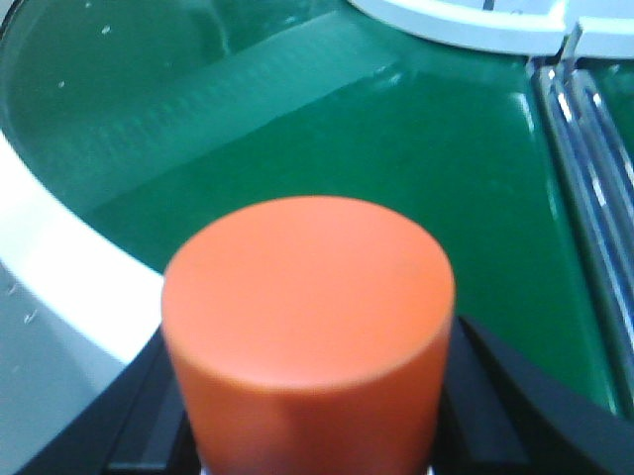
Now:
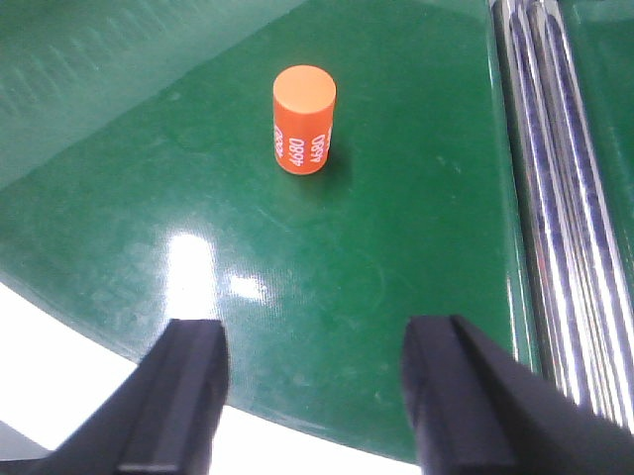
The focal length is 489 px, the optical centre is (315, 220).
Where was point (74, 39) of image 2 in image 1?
[181, 99]
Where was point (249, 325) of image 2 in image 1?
hidden
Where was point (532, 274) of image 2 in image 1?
[593, 272]
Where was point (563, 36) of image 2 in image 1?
[597, 95]
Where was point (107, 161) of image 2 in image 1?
[204, 180]
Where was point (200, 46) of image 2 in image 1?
[281, 103]
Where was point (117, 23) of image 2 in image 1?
[215, 89]
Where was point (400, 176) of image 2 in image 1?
[458, 193]
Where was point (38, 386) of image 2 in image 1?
[147, 319]
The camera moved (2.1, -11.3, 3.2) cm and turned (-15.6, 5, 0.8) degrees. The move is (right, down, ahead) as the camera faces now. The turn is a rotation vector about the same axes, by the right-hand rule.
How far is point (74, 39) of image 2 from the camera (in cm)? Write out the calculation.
Match in image 1: (181, 99)
Lens distortion: small
Corrected for the turn = (181, 99) rotated by (15.6, -5, -0.8) degrees = (112, -61)
Parallax in y = -61 − 39 = -100 px
Pixels from centre = -61 − 220 = -281 px
Depth = (focal length × move down − pixels from centre × move ahead) ÷ parallax = (489 × (-11.3) − (-281) × 3.2) ÷ (-100) = (-5525.7 − (-899.2)) ÷ (-100) = -4626.5 ÷ (-100) = 46.3 cm
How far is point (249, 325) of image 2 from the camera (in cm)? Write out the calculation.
Match in image 1: hidden, so can't triangulate
Depth by eye ≈ 34.2 cm
